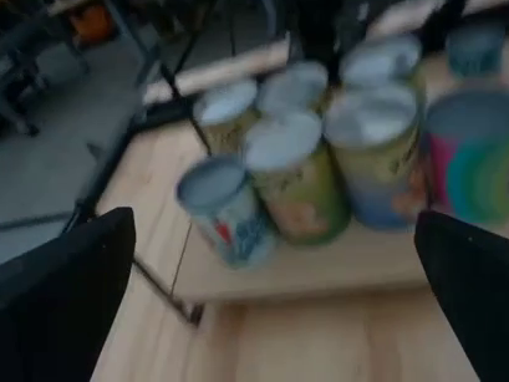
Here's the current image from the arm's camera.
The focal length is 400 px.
The small tin at pixel (x=286, y=158): how wide? Give it in centimeters.
6.0
How long is the small tin at pixel (x=286, y=158) from one end to the other? Give it in centimeters.
11.2
Could you estimate how far the small tin at pixel (x=286, y=158) is from the camera? Give it in centimeters.
29.2
